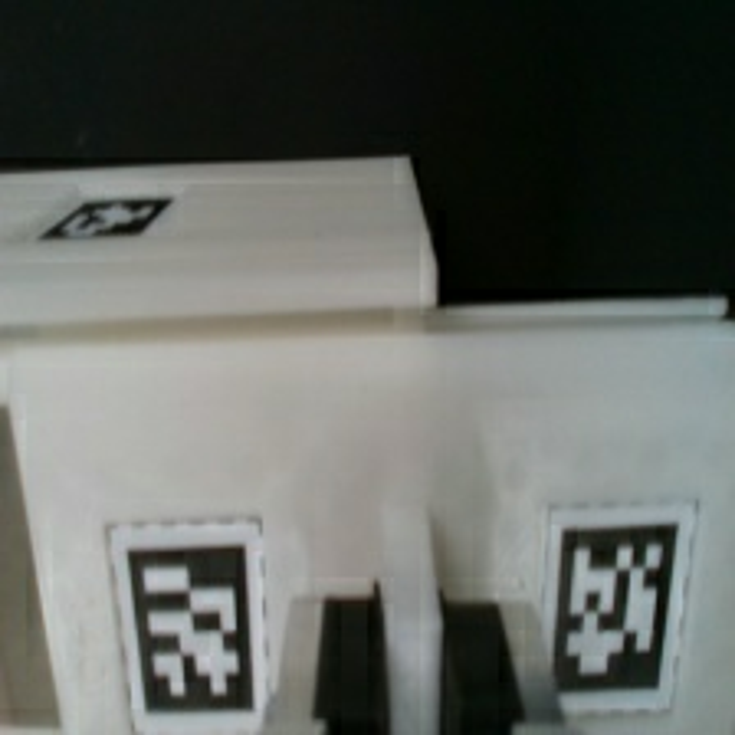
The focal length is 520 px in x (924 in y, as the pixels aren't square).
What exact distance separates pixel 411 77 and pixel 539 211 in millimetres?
39

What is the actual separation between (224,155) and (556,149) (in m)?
0.084

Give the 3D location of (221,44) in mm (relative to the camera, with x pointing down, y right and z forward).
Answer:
(-43, -37, 126)

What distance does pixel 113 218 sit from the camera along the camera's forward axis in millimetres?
118

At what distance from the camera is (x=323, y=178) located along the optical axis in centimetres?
13.0

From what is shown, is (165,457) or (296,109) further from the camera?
(296,109)

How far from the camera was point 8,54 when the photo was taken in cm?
12.6

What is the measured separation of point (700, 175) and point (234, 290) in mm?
119

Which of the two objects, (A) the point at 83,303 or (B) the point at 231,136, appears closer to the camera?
(A) the point at 83,303

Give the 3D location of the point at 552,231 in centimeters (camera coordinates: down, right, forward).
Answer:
(-1.9, 4.7, 13.6)

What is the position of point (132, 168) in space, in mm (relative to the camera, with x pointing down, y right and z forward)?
(-27, -61, 131)

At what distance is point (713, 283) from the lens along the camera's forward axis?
13.9 cm

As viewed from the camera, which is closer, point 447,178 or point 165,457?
point 165,457

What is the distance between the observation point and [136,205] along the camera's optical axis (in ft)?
0.409

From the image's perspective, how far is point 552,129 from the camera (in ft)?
0.428

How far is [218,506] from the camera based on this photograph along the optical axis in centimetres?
10.6

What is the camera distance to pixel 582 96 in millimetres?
129

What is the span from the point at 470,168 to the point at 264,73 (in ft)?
0.175

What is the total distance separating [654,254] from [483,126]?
50mm

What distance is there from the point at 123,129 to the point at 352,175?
0.189 ft

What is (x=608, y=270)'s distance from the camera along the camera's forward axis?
13.8 cm
